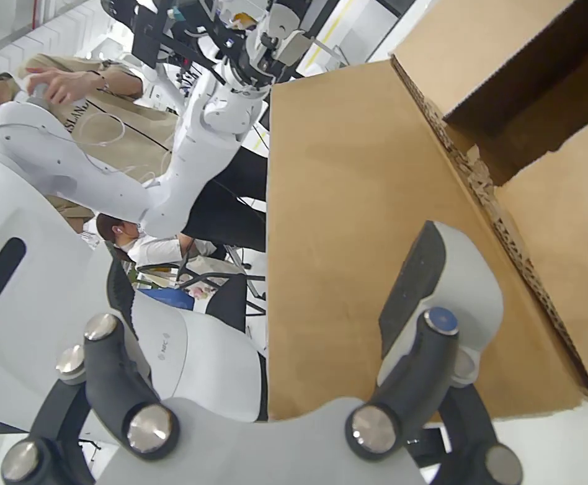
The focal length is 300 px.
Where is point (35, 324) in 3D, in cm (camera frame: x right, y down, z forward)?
(-26.6, 8.6, 29.3)

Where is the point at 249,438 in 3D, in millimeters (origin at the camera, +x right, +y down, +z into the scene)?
(-10, 41, 65)

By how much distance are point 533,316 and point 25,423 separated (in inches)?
17.66

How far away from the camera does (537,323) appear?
5.46 inches

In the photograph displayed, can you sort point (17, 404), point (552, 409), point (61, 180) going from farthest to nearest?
point (61, 180), point (17, 404), point (552, 409)

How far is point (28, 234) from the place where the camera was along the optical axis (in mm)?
292

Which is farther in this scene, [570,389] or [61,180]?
[61,180]

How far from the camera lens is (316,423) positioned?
0.219ft

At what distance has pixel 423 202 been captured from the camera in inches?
7.41

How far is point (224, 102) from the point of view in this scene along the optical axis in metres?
0.454

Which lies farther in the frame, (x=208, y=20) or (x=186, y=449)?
(x=208, y=20)

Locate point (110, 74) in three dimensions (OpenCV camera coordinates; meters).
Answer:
(-0.541, -0.481, 0.786)

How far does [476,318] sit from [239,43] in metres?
0.437

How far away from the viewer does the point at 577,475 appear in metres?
0.217

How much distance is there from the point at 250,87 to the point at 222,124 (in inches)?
4.18

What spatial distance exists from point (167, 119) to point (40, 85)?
1.131ft

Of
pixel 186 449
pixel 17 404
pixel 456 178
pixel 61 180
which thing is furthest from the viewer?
pixel 61 180

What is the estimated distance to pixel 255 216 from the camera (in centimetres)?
101.8

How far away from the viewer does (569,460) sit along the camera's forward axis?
22.4 cm

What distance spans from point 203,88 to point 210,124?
62mm

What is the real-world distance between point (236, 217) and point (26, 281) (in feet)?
2.298

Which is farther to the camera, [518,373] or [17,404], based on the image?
[17,404]

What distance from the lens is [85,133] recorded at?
76.0cm
